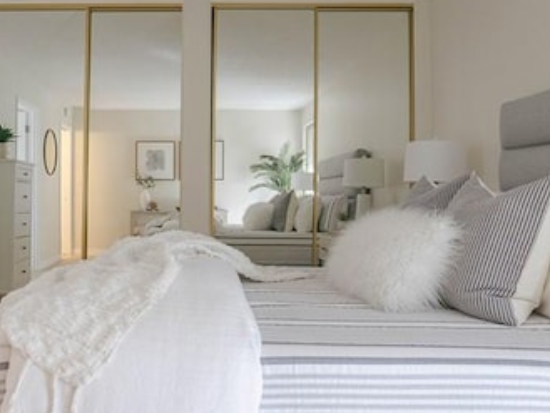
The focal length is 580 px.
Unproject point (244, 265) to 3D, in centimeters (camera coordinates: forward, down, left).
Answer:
(227, 23, 12)

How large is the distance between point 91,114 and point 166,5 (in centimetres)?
102

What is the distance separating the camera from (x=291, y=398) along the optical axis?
1.17 meters

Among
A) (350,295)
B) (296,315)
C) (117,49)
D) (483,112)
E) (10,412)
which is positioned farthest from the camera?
(117,49)

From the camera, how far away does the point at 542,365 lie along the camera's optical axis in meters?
1.26

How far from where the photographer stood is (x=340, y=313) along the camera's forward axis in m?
1.63

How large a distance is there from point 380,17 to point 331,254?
293 centimetres

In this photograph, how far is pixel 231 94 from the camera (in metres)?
4.47

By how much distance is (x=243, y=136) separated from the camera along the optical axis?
4.52 m

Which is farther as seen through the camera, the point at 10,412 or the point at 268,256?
the point at 268,256

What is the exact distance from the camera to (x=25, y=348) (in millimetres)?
1076

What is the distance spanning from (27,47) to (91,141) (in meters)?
0.88

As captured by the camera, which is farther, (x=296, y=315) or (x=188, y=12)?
(x=188, y=12)

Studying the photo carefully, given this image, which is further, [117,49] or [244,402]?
[117,49]

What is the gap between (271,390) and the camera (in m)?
1.17

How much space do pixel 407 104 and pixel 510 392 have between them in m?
3.65

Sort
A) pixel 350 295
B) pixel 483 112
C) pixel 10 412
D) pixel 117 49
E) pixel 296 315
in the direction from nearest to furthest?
pixel 10 412 < pixel 296 315 < pixel 350 295 < pixel 483 112 < pixel 117 49

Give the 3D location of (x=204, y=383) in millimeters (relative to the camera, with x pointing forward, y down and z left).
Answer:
(1066, 326, 132)

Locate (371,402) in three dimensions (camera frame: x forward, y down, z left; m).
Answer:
(1.20, 0.39, -0.18)

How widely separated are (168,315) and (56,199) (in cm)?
363

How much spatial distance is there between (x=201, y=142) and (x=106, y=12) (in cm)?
125

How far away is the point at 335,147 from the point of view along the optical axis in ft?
14.9

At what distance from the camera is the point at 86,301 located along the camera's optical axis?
1272 mm
